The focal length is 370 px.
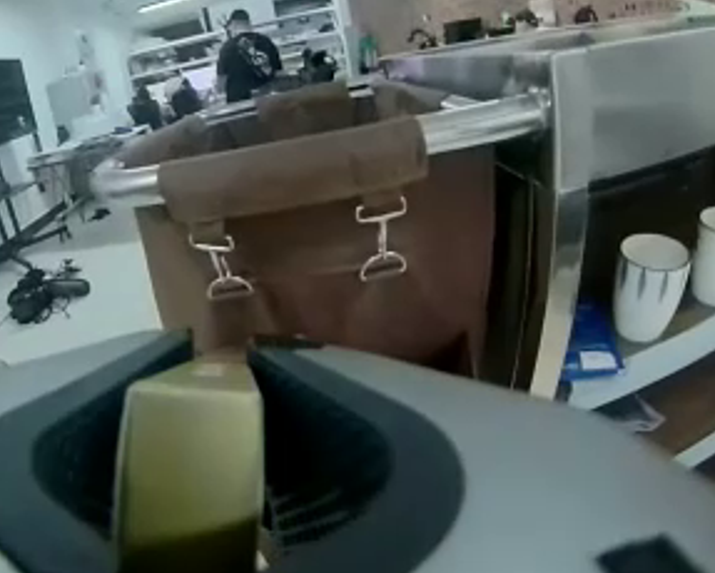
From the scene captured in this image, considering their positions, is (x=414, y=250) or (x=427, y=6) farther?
(x=427, y=6)

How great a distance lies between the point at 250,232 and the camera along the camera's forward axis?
246 mm

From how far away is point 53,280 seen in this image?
2004mm

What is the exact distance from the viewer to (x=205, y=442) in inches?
3.02

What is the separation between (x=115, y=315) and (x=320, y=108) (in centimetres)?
193.2

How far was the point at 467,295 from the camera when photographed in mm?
318

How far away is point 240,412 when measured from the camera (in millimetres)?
79

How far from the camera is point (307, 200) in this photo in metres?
0.21

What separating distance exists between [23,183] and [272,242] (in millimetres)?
3717

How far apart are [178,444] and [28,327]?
2483 mm

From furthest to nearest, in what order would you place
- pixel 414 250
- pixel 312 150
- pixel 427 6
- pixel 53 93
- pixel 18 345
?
1. pixel 427 6
2. pixel 53 93
3. pixel 18 345
4. pixel 414 250
5. pixel 312 150

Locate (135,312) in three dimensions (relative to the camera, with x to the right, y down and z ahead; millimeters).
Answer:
(-1210, 220, 1933)

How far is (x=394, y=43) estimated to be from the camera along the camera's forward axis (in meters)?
4.24

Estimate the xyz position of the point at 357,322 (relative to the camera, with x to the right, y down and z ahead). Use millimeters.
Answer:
(0, 28, 315)

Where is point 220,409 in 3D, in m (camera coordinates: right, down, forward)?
(-0.026, 0.027, 0.078)

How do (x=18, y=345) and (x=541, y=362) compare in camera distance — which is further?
(x=18, y=345)

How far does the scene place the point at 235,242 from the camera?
248 millimetres

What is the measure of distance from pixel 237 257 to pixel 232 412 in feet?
0.63

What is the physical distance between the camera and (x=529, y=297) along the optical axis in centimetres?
30.7

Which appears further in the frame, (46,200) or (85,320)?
(46,200)

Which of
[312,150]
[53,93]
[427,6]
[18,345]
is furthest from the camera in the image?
[427,6]

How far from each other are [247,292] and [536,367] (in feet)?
0.75

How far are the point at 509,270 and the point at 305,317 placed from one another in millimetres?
165
